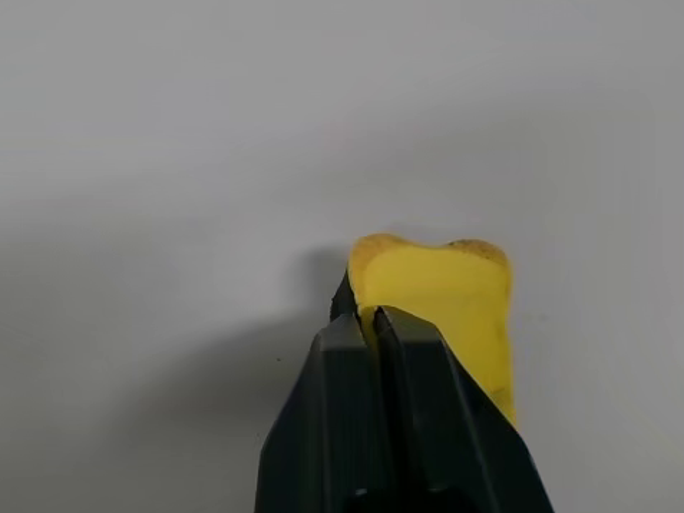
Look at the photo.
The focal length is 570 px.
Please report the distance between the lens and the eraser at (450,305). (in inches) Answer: The depth is 4.6 inches.
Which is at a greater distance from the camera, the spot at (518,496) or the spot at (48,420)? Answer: The spot at (48,420) sits farther back.
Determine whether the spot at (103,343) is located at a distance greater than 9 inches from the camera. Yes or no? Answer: No
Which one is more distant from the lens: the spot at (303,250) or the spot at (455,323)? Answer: It's the spot at (303,250).
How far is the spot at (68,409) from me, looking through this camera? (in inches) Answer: Maybe 4.2 inches.
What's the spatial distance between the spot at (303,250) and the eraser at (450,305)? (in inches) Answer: Somewhere around 1.5 inches.
